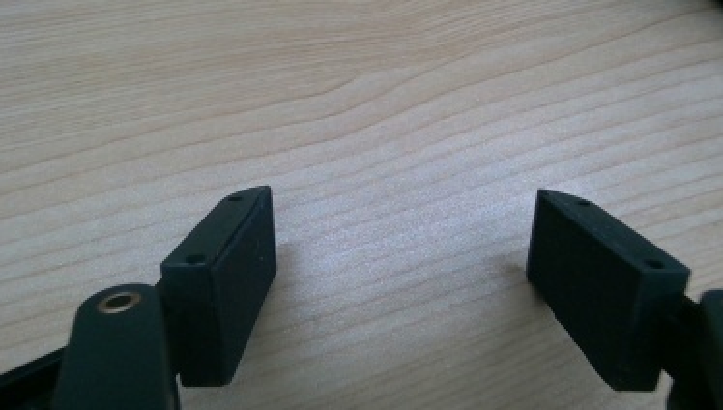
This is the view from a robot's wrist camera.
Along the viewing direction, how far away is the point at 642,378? roughly 6.6 centimetres
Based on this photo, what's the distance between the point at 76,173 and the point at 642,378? roughly 14.5 centimetres
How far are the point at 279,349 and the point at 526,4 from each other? roughly 15.1 centimetres
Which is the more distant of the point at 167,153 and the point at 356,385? the point at 167,153
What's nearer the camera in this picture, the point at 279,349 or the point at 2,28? the point at 279,349
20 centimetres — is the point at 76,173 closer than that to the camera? yes
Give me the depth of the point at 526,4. roughly 15.9 centimetres
